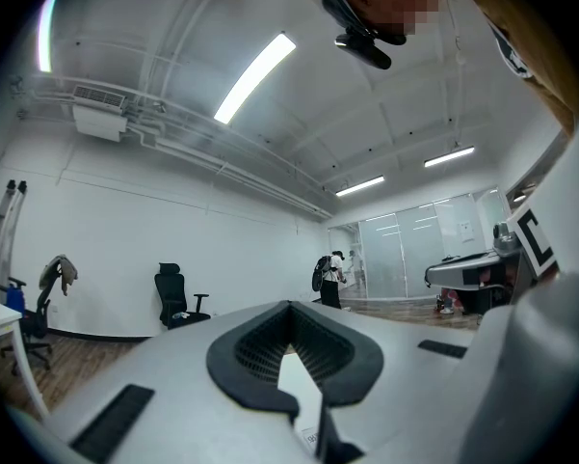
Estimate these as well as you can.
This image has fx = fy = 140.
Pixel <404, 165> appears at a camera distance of 10.7 feet.
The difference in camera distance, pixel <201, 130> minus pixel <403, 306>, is -2.7 feet.
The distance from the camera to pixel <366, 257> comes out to 12.6 feet.
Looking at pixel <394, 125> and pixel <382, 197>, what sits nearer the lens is pixel <394, 125>.
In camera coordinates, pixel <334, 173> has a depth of 12.1 feet.
